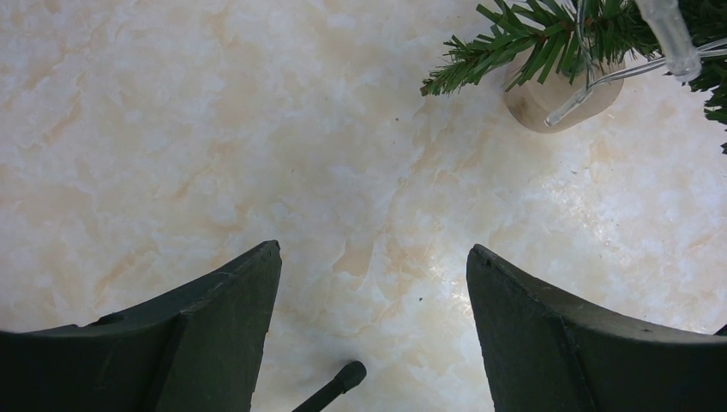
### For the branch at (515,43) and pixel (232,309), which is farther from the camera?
In this photo, of the branch at (515,43) and pixel (232,309), the more distant one is the branch at (515,43).

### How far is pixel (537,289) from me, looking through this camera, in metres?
Relative to the camera, pixel (537,289) sits at a depth of 0.097 m.

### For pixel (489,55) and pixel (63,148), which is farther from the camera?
Seen from the camera, of pixel (489,55) and pixel (63,148) the further one is pixel (63,148).

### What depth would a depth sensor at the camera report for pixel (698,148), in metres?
The depth at pixel (698,148) is 0.312 m.

